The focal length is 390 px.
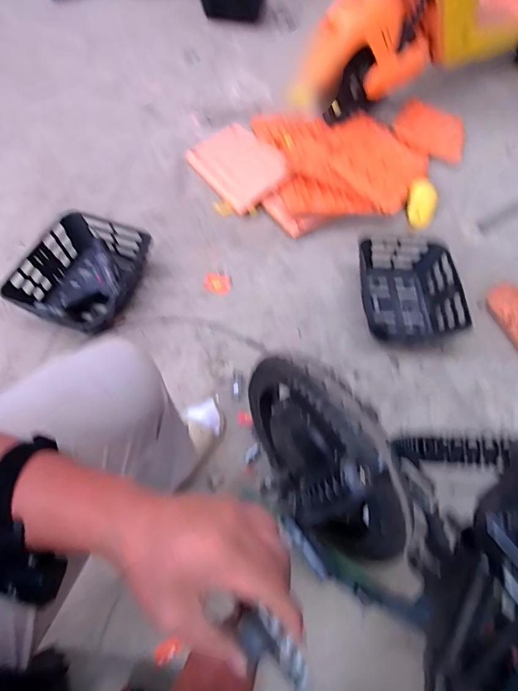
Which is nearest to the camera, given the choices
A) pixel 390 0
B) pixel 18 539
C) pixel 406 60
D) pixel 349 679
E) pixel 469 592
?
pixel 18 539

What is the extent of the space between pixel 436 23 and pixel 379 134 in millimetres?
456

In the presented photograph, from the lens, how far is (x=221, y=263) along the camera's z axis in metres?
1.081

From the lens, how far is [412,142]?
4.564ft

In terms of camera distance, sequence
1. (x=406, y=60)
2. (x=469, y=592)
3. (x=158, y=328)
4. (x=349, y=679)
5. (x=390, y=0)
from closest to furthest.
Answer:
(x=469, y=592), (x=349, y=679), (x=158, y=328), (x=390, y=0), (x=406, y=60)

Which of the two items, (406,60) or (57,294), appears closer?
(57,294)

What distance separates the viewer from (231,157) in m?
1.248

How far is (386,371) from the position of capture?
100.2 cm

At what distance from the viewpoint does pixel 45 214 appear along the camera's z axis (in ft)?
3.782

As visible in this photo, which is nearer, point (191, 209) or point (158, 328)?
point (158, 328)

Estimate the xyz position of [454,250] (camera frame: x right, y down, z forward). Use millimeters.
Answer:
(608, -295, 1207)

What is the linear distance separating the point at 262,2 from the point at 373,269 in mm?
1532

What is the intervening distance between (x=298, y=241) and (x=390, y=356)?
1.389 feet

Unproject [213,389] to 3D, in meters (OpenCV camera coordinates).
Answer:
(-0.108, 0.105, 0.932)

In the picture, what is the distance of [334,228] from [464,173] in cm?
58.3

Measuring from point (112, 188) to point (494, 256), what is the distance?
3.930 ft

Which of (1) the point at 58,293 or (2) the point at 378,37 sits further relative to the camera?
(2) the point at 378,37

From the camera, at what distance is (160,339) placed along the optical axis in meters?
0.977

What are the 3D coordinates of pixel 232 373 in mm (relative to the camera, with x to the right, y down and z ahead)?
(-65, 69, 942)

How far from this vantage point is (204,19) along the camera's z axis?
1597 millimetres

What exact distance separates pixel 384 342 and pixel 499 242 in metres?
0.557

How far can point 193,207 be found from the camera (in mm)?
1168

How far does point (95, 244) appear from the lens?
1043 mm
